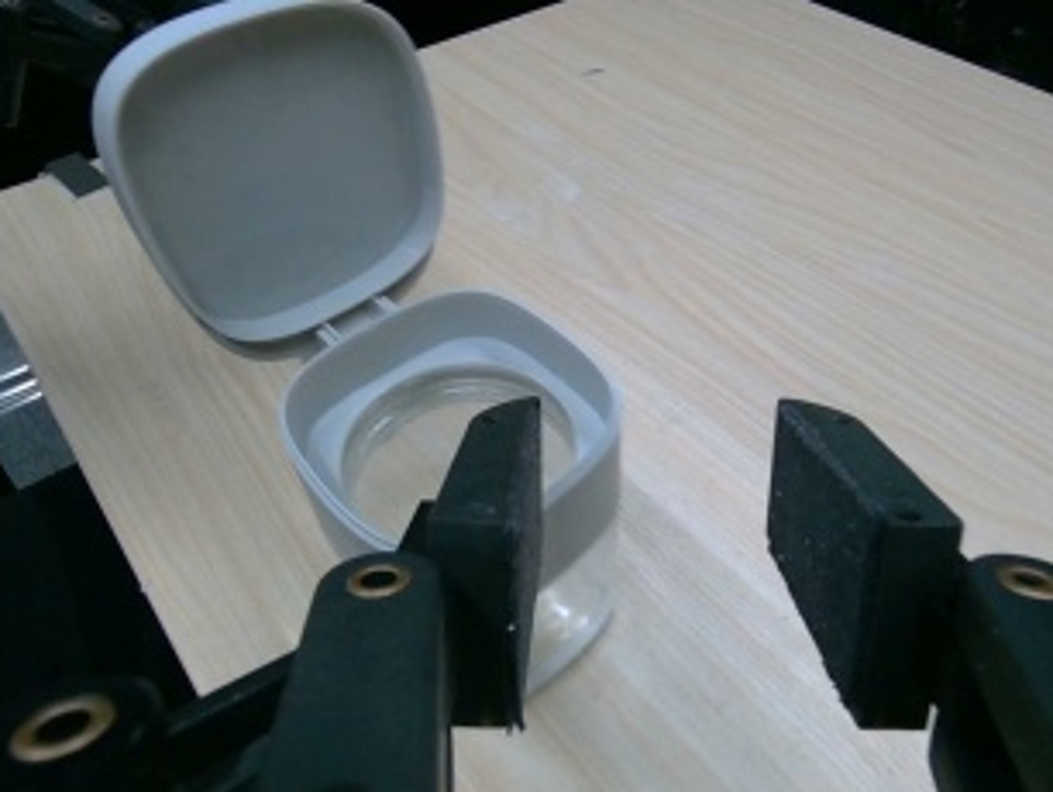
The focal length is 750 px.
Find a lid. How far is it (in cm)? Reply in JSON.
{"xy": [263, 111], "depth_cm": 16.9}
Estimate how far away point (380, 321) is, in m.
0.202
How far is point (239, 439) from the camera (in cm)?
30.4
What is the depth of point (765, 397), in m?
0.321
